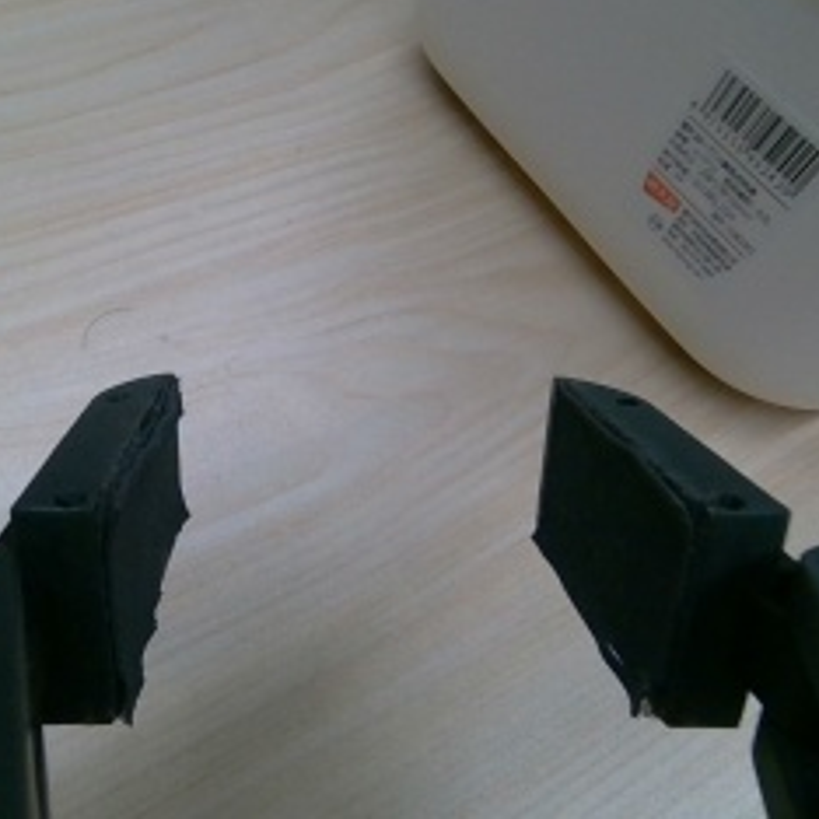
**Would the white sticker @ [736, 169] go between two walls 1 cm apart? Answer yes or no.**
no

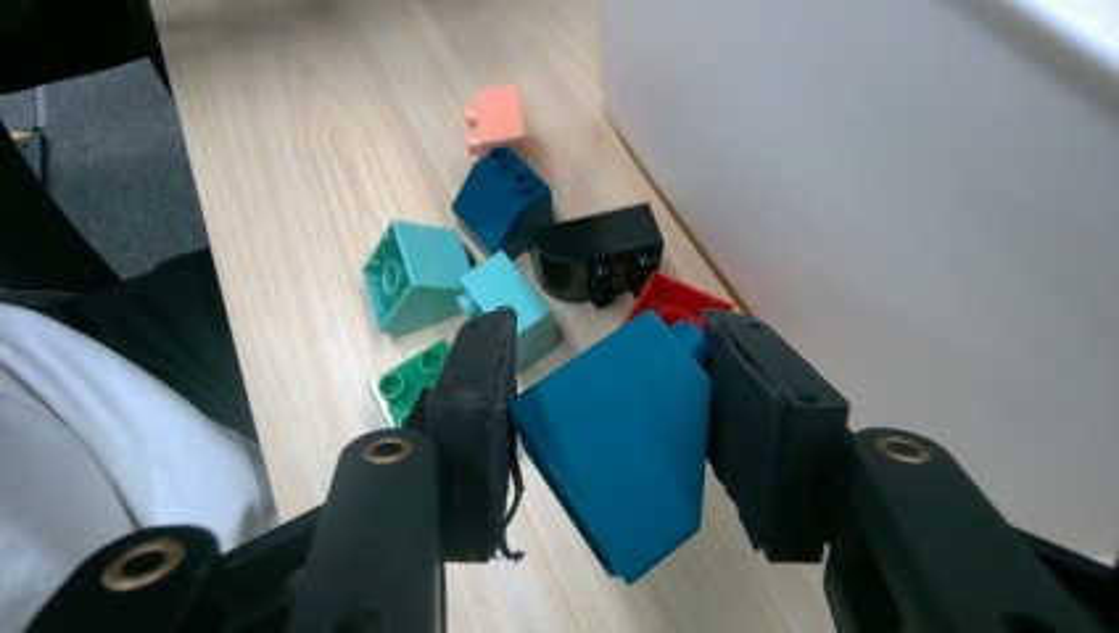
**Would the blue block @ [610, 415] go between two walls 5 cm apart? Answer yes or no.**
yes

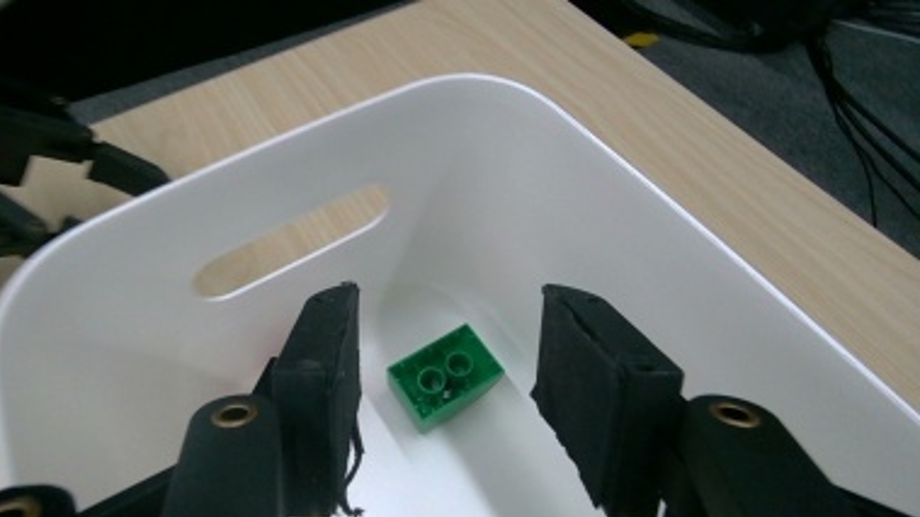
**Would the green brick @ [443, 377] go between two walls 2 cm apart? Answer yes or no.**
no

